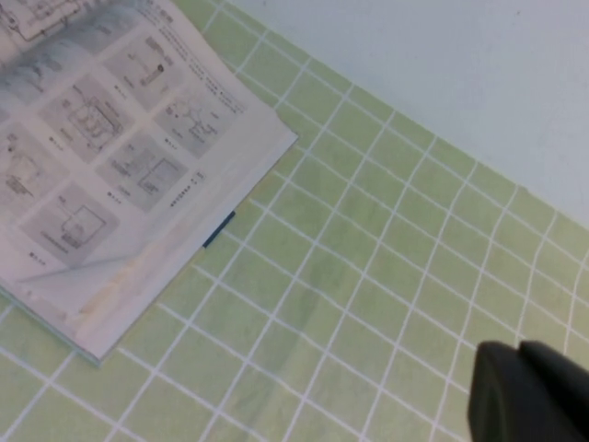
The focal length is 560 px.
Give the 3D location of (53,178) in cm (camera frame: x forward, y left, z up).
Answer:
(38.2, 16.2, 3.8)

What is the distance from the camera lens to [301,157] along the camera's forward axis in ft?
1.63

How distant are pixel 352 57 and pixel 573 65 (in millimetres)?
190

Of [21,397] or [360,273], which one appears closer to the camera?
[21,397]

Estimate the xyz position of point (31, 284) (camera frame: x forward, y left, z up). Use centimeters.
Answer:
(35.3, 16.3, -3.2)

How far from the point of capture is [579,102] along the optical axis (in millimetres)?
483

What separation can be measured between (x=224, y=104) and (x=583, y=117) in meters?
0.31

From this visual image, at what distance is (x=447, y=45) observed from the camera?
1.612ft

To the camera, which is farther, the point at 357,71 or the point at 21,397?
the point at 357,71

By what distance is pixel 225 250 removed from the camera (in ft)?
1.40

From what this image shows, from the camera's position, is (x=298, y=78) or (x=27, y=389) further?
(x=298, y=78)

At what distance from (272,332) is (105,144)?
0.18m

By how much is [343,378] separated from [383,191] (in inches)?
7.18

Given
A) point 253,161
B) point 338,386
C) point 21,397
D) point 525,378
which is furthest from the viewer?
point 253,161

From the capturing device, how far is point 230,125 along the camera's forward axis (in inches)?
18.80

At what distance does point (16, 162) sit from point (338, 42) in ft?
1.00

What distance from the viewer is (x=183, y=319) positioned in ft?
1.27

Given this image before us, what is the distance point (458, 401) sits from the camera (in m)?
0.43

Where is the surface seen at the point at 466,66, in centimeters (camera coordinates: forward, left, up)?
(49.8, -15.4, 14.8)

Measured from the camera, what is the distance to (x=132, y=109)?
0.43 meters

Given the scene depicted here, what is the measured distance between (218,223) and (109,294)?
101mm

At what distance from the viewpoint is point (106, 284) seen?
372 mm

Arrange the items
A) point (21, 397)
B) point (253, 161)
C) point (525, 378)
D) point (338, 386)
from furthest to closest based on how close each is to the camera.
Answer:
point (253, 161) → point (338, 386) → point (21, 397) → point (525, 378)
